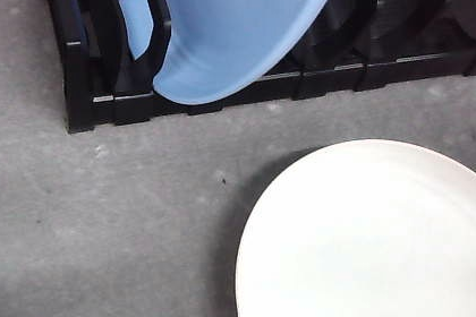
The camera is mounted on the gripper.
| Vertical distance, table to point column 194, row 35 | 0.039 m. |
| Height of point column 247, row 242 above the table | 0.017 m. |
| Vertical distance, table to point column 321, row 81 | 0.016 m. |
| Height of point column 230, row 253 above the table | 0.000 m. |
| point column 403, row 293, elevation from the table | 0.000 m. |
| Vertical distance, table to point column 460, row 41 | 0.024 m. |
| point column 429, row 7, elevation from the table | 0.050 m. |
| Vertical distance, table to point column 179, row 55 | 0.034 m. |
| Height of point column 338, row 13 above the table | 0.045 m. |
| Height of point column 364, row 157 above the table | 0.018 m. |
